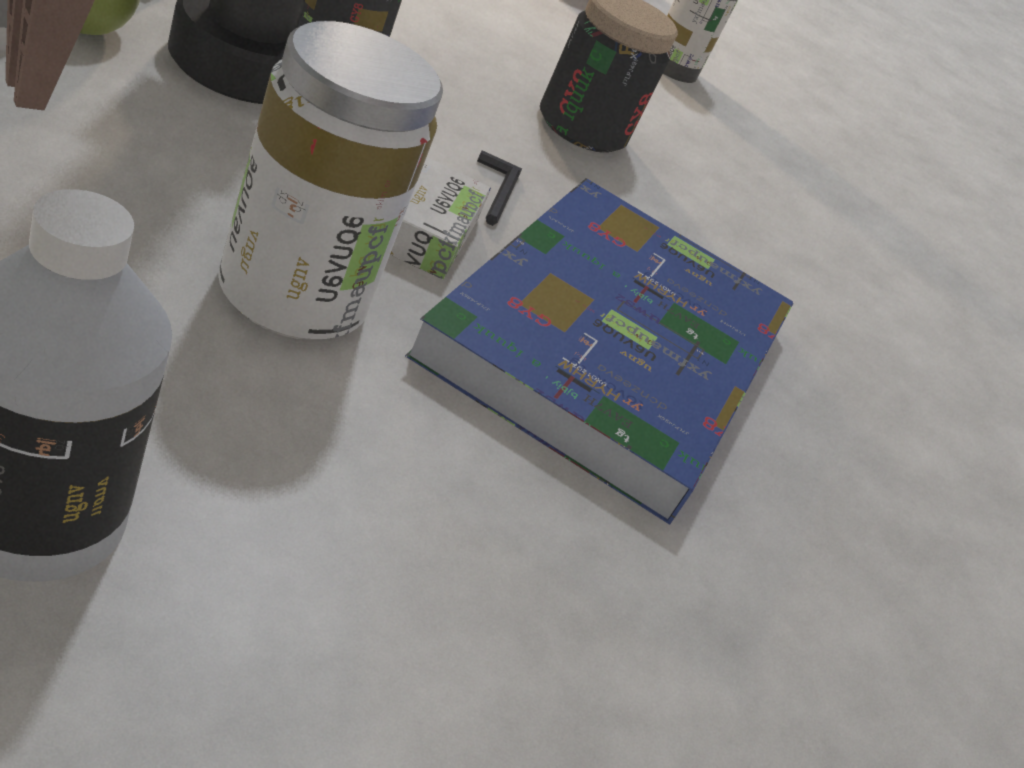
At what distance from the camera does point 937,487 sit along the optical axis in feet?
2.28

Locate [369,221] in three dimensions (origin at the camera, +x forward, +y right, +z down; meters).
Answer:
(0.529, -0.067, -0.076)

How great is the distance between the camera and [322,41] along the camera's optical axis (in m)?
0.51

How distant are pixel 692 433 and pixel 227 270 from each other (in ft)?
0.83

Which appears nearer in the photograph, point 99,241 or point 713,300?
point 99,241

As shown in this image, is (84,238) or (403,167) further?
(403,167)

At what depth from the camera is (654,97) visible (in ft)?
3.28

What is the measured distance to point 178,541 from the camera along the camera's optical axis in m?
0.45

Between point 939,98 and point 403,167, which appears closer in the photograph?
point 403,167

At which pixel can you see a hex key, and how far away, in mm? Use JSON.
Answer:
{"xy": [505, 186], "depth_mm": 759}

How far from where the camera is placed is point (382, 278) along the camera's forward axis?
64.1cm

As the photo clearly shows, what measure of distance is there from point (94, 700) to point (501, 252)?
353 mm

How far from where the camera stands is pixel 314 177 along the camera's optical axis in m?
0.51

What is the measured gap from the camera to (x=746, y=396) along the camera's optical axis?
69.1 centimetres

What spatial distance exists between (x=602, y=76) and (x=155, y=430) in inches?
18.51

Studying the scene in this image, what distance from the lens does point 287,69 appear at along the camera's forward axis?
0.50m

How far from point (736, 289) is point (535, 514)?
0.26m

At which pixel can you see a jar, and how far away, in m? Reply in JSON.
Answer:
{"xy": [608, 73], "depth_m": 0.824}

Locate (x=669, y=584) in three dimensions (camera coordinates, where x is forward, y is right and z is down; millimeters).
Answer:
(541, 76, 96)
